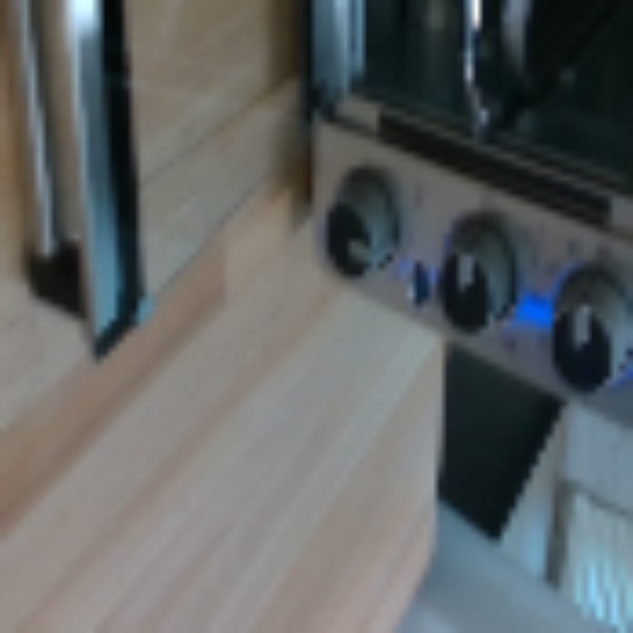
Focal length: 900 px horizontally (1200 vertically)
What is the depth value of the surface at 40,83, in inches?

About 12.5 inches.

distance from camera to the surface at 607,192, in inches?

About 15.6 inches.

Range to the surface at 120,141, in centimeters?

About 33.3 centimeters.

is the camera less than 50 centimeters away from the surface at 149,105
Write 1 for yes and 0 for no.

1

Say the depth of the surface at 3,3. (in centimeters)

About 31.2 centimeters.

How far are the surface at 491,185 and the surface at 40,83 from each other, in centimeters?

About 20.9 centimeters.

